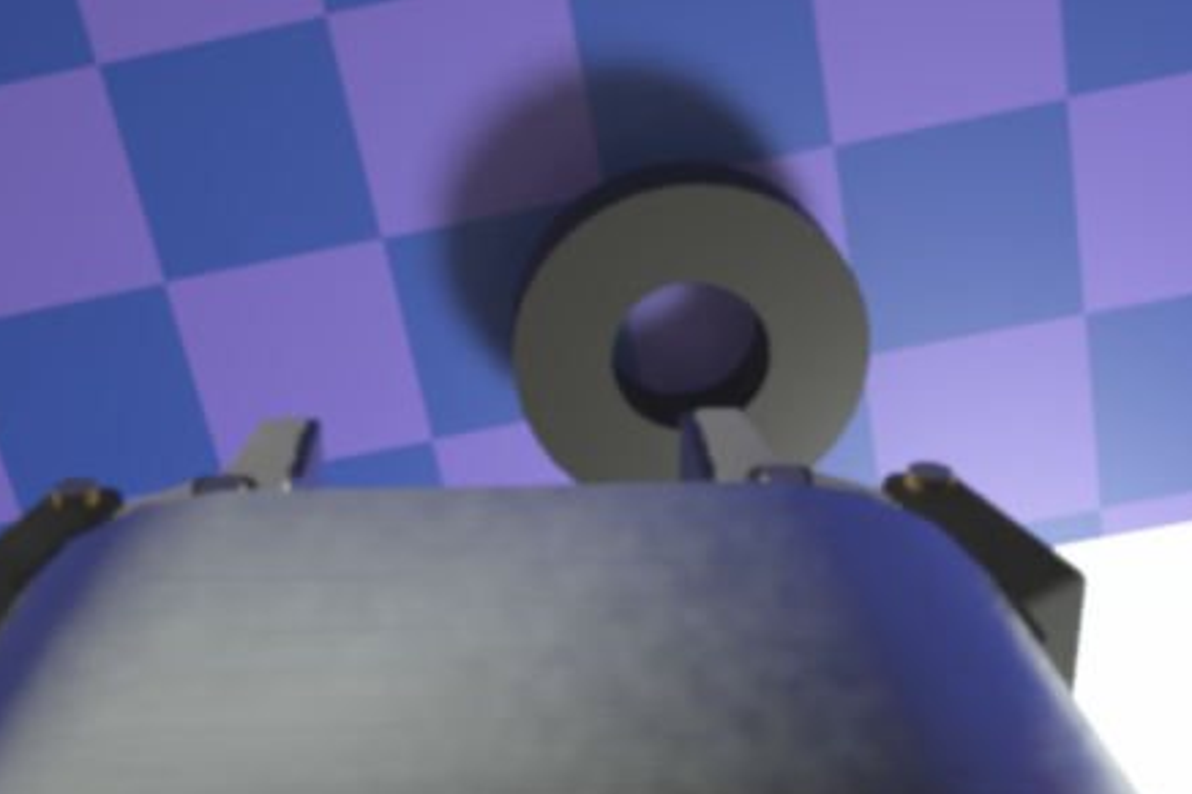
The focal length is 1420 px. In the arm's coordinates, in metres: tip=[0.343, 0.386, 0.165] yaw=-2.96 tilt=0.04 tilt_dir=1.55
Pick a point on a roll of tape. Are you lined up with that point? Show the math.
Roll of tape: at (661, 246)
Spot straight below the gripper: (500, 194)
Error right in the picture: about 0.030 m
Error up in the picture: about -0.007 m
Picture right, in the arm's axes = (cos(yaw), sin(yaw)) = (cos(-2.96), sin(-2.96)) = (-0.984, -0.181)
Picture up, in the arm's axes = (-sin(yaw), cos(yaw)) = (0.181, -0.984)
Move = error right * picture right + error up * picture up = 0.030 * (-0.984, -0.181) + (-0.007) * (0.181, -0.984) = (-0.031, 0.001) m
Goal = tip + move = (0.343, 0.386) + (-0.031, 0.001) = (0.312, 0.387) m
Length of the move = sqrt((-0.031)^2 + 0.001^2) = 0.031 m
Lined up (within 0.02 m)? 0.031 >= 0.02, so no
